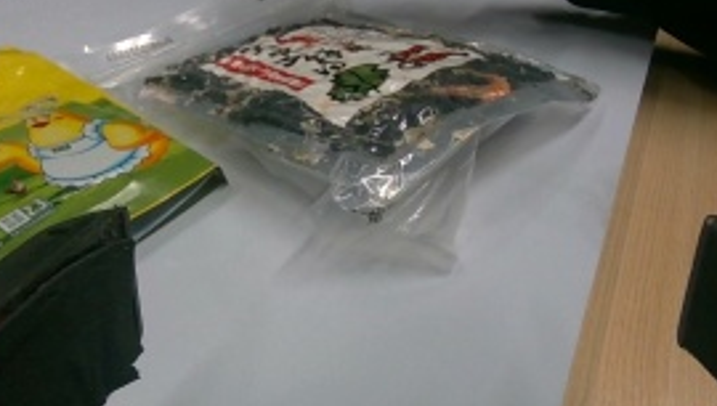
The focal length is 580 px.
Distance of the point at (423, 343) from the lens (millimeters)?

188 mm.

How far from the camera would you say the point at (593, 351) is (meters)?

0.203 m.

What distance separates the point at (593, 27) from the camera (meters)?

0.396 m.

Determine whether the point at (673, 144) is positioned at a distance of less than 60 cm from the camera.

Yes.

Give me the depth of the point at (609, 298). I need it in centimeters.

22.2 cm.

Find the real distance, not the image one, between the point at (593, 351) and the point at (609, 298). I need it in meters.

0.029 m.

